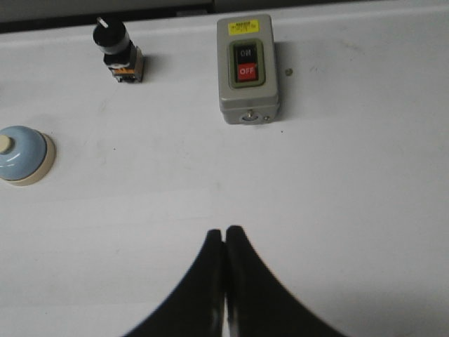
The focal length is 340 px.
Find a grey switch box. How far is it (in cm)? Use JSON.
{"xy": [248, 93], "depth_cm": 33.2}
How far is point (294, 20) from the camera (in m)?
0.425
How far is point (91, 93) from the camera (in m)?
0.412
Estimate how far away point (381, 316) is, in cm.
29.1
